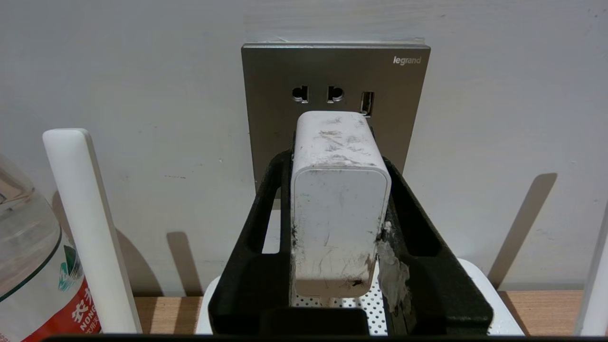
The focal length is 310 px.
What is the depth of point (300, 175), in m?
0.090
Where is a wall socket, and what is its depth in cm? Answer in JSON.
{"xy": [332, 71], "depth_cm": 15.2}
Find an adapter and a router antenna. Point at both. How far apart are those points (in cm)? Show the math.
Adapter: at (340, 204), depth: about 9.4 cm
Router antenna: at (85, 228), depth: about 11.5 cm
Gap in the image plane: about 9.3 cm
Depth gap = 11.5 - 9.4 = 2.1 cm
Straight-line distance = sqrt(gap in the image plane^2 + depth gap^2) = sqrt(9.3^2 + 2.1^2) = 9.5 cm
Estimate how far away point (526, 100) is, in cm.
17.8
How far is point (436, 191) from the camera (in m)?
0.209
